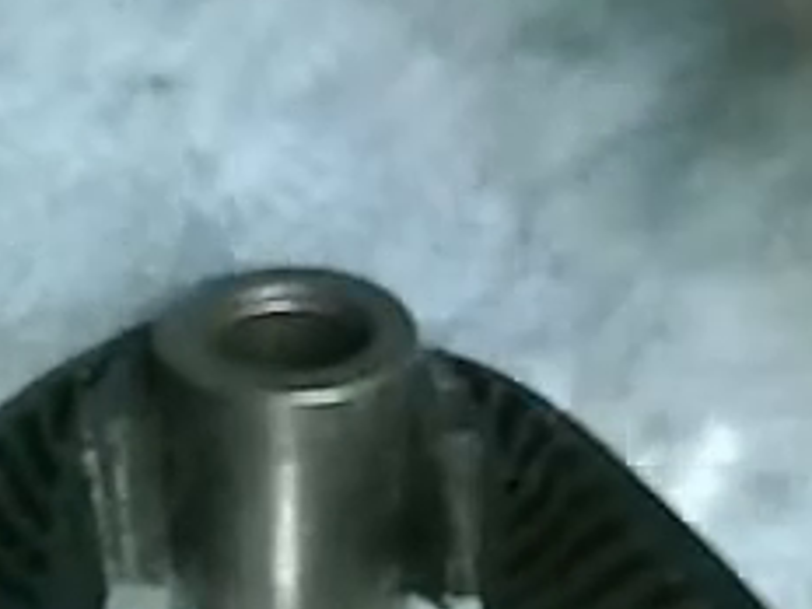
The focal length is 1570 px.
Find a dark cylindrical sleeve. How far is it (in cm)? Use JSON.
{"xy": [288, 596], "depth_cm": 10.4}
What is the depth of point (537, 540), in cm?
10.0
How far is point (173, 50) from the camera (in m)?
0.108
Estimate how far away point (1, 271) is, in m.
0.116
